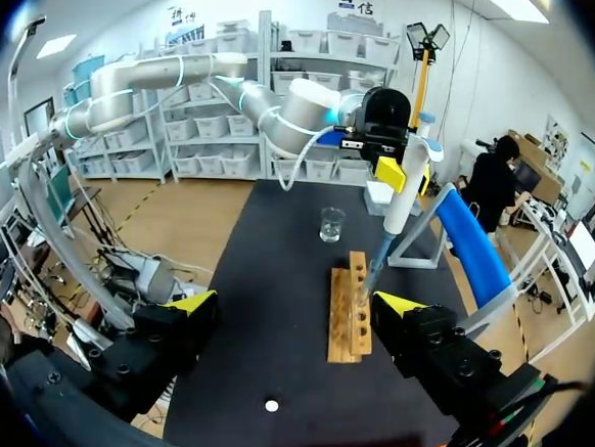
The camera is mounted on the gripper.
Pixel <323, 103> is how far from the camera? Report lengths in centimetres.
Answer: It's 36.7 centimetres away.
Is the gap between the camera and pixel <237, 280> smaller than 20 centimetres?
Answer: no
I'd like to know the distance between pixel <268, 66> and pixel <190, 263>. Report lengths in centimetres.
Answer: About 173.1 centimetres.
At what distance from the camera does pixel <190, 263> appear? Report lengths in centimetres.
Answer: The camera is 147.3 centimetres from pixel <190, 263>.
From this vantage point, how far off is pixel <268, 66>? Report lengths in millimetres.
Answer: Roughly 1481 millimetres from the viewpoint.
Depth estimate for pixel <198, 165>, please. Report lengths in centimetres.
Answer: It's 216.2 centimetres away.
